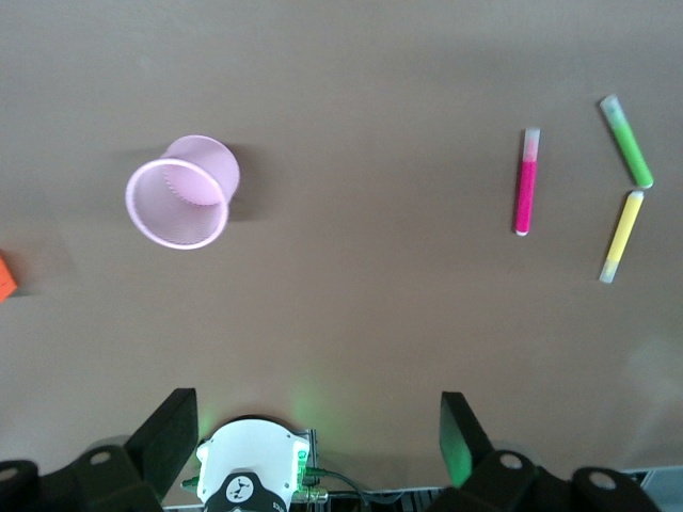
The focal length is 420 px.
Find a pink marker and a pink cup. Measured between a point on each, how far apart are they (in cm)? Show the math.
Pink marker: at (527, 178), depth ≈ 48.4 cm
Pink cup: at (178, 194), depth ≈ 46.3 cm
Difference in the image plane ≈ 40.2 cm
Depth difference = 48.4 − 46.3 = 2.1 cm
Straight-line distance = √(difference in the image plane² + depth difference²) = √(40.2² + 2.1²) = 40.3 cm
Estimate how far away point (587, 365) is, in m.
0.66
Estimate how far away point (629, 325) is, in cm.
62.6
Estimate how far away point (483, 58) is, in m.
0.42
